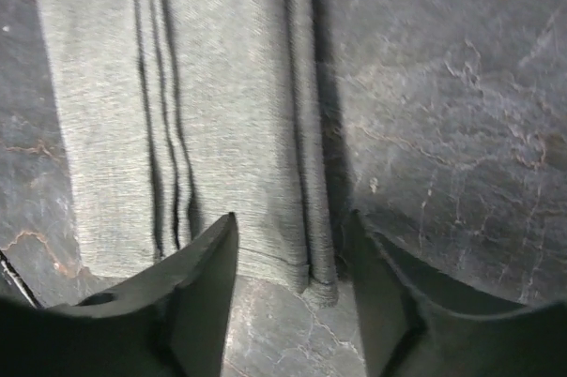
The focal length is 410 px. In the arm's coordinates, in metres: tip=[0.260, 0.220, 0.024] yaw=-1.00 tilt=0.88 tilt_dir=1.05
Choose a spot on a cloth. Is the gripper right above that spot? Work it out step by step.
Cloth: pixel (178, 25)
Spot straight below the gripper: (304, 217)
Gap right in the image ≈ -0.064 m
Gap up in the image ≈ 0.079 m
Image right, in the arm's axes = (cos(yaw), sin(yaw)) = (cos(-1.00), sin(-1.00)) = (0.540, -0.841)
Image up, in the arm's axes = (-sin(yaw), cos(yaw)) = (0.841, 0.540)
Move = gap right * image right + gap up * image up = -0.064 * (0.540, -0.841) + 0.079 * (0.841, 0.540) = (0.032, 0.096) m
Target = tip + move = (0.260, 0.220) + (0.032, 0.096) = (0.292, 0.316) m
Length of the move = sqrt(0.032^2 + 0.096^2) = 0.101 m
Lined up (within 0.02 m)? 0.101 >= 0.02, so no
